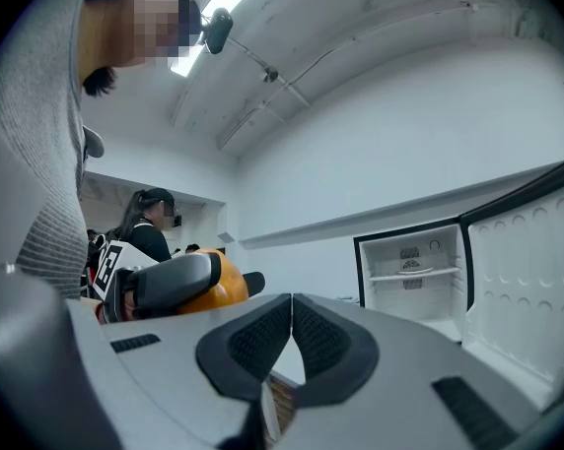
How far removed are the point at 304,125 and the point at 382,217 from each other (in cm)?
145.3

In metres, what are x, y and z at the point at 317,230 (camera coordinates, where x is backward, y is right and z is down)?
(-1.542, 0.369, 0.063)

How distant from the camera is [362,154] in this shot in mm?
1152

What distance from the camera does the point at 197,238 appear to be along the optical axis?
12.636 feet

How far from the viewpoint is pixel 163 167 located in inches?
71.47

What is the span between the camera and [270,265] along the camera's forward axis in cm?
198.5

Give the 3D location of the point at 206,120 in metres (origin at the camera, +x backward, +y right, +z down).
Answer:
(-2.045, -1.271, -1.731)

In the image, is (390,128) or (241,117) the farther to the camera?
(241,117)

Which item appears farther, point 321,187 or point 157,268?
point 321,187

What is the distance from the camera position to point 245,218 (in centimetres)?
233.8

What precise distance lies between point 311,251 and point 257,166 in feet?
5.121

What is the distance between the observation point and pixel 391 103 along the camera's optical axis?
942 millimetres

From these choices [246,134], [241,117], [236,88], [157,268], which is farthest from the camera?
[246,134]

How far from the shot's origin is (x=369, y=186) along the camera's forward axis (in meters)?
1.098

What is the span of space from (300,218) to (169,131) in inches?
100.28

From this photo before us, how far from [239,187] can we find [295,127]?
1.406 m

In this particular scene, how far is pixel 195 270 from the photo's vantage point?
8.5 centimetres

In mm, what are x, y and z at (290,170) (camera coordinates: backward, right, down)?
(-1756, 100, -663)

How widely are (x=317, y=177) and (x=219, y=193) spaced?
1.707 meters

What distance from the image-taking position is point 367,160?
1.121 metres

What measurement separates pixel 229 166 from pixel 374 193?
2481 mm

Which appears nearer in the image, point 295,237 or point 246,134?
point 295,237

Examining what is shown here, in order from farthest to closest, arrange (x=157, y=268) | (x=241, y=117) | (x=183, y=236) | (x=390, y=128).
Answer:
(x=183, y=236) > (x=241, y=117) > (x=390, y=128) > (x=157, y=268)
